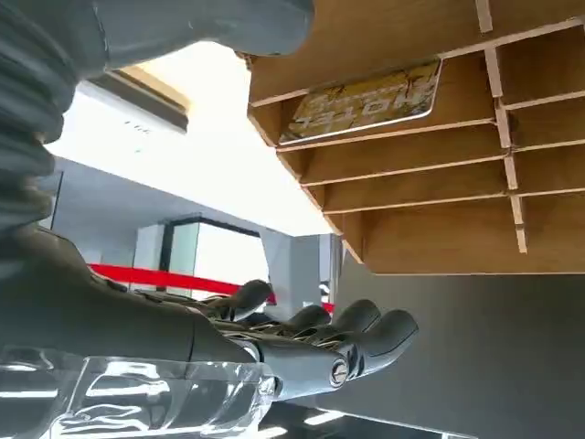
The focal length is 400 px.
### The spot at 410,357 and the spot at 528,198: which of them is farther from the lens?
The spot at 410,357.

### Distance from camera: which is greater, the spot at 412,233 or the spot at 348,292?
The spot at 348,292.

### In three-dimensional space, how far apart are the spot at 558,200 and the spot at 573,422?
13.5 cm.

